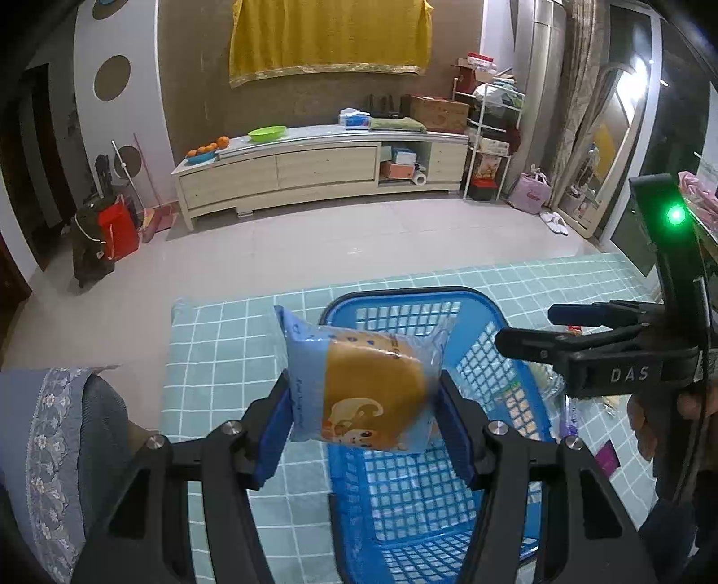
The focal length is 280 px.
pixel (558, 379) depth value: 293 millimeters
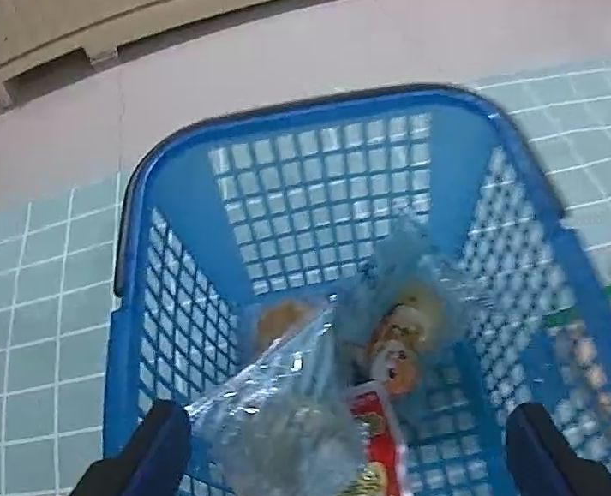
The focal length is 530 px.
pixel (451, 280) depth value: 249 millimeters
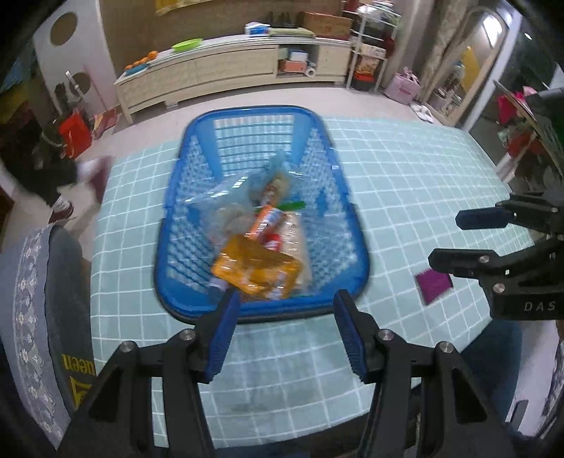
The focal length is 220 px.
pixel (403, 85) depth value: 1271 millimeters
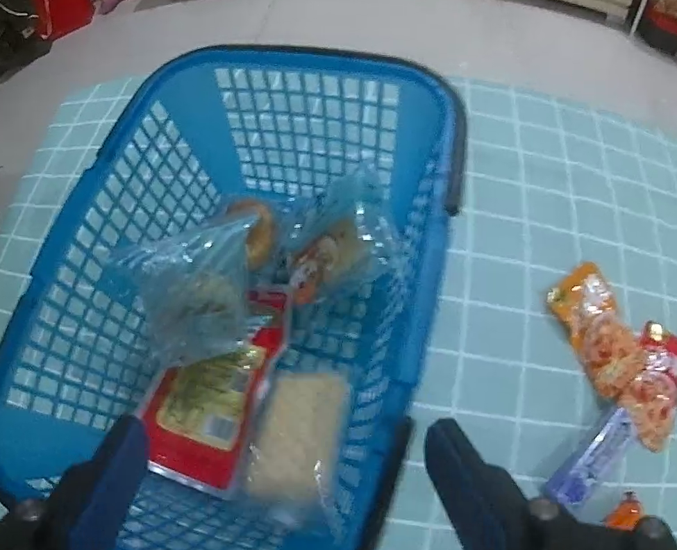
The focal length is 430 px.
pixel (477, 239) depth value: 300 millimeters
